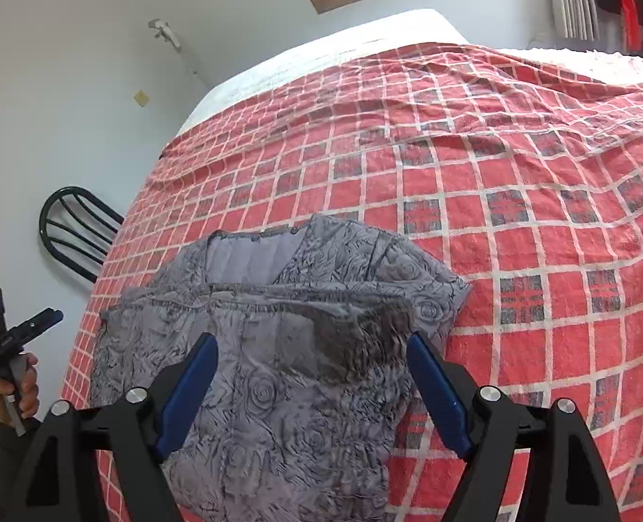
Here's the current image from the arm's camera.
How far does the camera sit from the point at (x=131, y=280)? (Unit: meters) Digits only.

0.52

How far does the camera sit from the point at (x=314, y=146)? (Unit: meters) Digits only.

0.45

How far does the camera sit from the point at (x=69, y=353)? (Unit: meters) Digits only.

0.88

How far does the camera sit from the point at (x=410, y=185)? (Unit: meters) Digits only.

0.32

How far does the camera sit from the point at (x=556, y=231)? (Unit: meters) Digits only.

0.22

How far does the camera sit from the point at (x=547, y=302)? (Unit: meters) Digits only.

0.20

